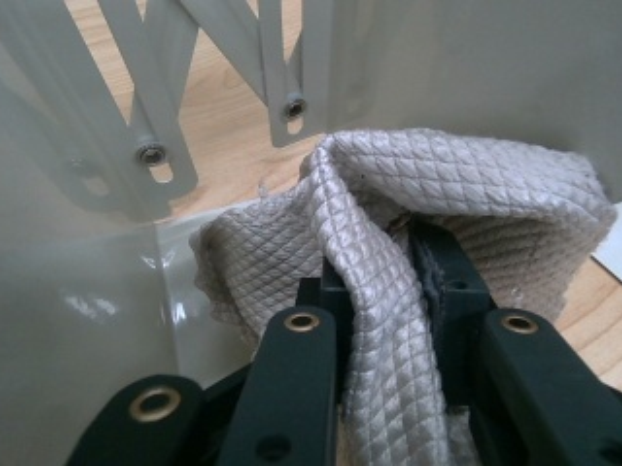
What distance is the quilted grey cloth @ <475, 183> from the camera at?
about 0.084 meters
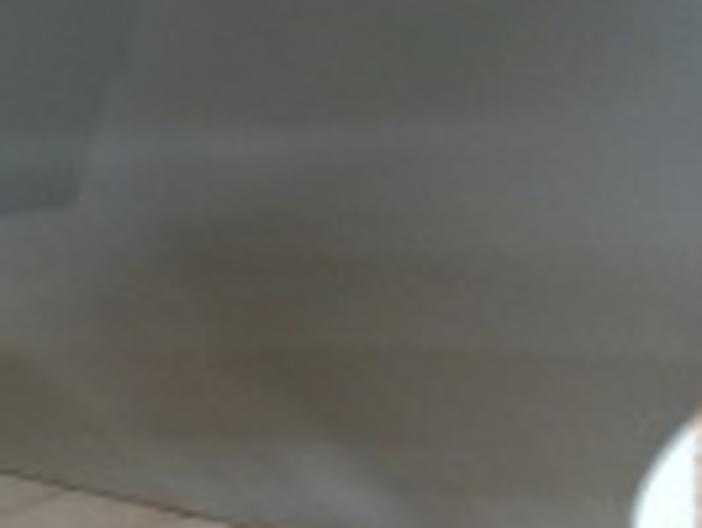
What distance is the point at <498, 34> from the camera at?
about 0.068 meters
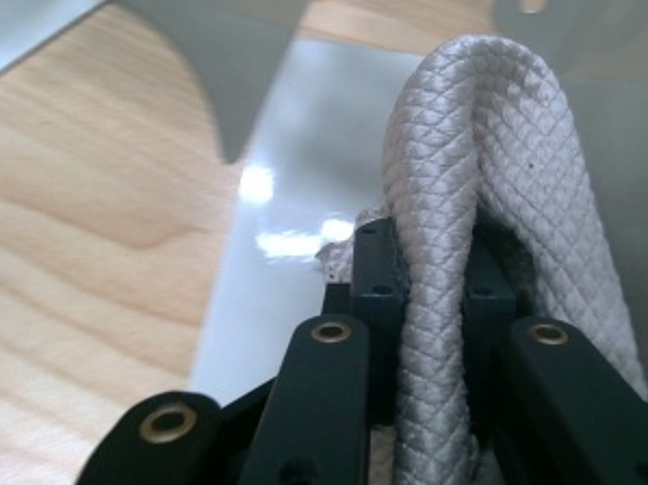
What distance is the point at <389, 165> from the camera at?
about 0.095 meters
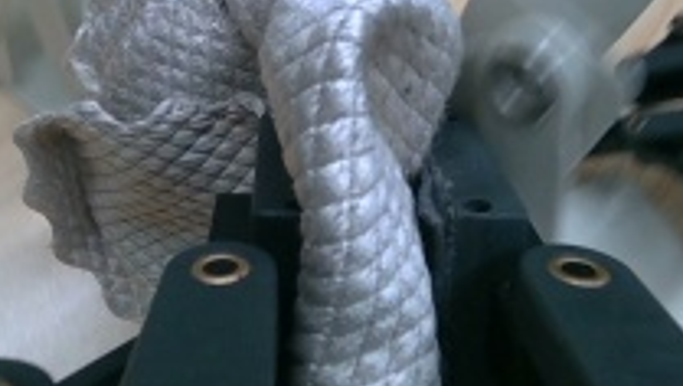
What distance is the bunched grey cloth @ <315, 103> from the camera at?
about 0.079 meters
